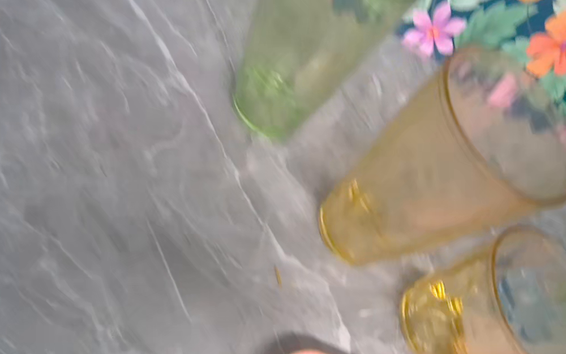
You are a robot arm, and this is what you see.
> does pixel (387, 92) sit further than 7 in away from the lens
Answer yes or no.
Yes.
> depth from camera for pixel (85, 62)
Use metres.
0.270 m.
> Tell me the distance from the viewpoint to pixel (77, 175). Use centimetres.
23.3 cm.
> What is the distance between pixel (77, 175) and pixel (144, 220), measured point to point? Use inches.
1.9 in.
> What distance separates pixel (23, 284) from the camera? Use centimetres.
19.6 cm.
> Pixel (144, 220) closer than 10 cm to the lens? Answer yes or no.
No.
